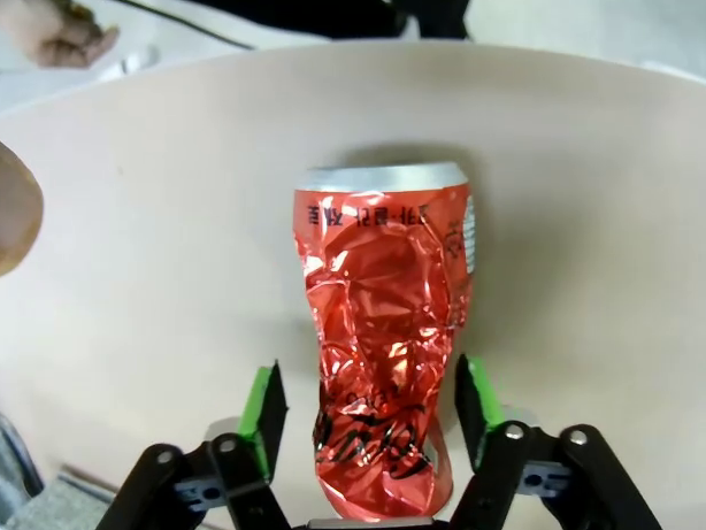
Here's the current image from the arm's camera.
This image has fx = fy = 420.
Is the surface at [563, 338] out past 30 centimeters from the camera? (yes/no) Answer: no
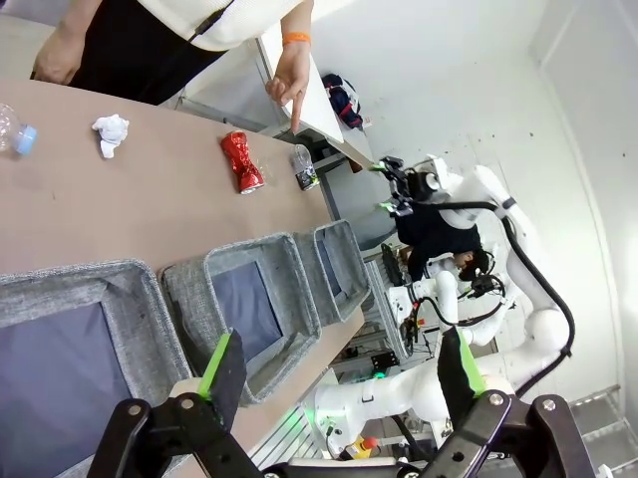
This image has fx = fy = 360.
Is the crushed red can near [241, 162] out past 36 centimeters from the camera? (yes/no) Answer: yes
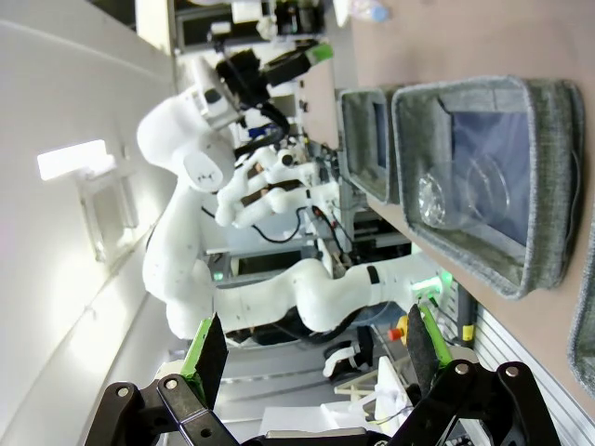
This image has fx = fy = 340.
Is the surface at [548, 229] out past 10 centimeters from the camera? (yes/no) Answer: yes
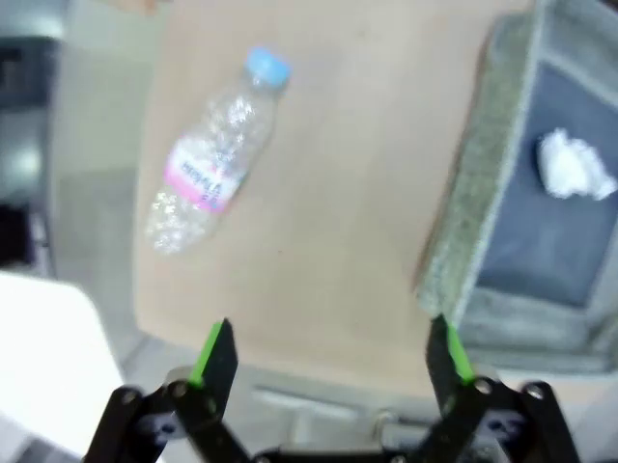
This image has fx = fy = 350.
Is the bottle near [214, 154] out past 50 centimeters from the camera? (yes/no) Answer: no
